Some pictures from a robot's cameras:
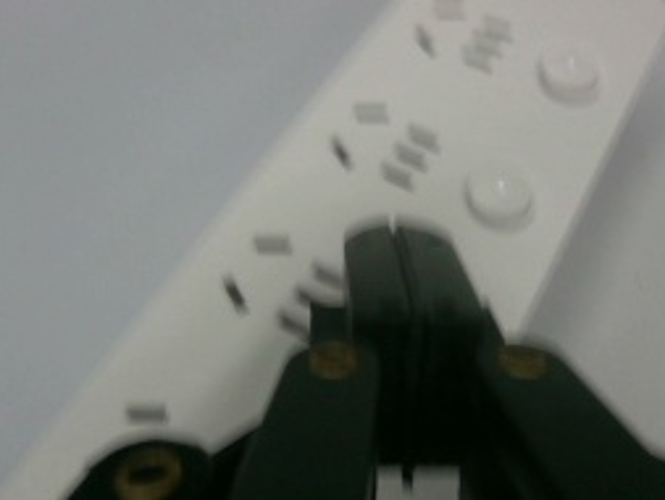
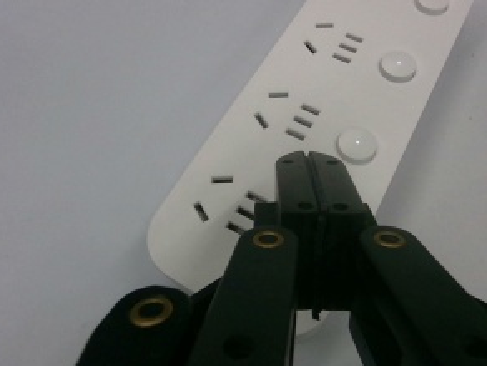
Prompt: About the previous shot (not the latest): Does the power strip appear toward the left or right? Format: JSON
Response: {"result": "right"}

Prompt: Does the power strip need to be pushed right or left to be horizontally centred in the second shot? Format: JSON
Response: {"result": "left"}

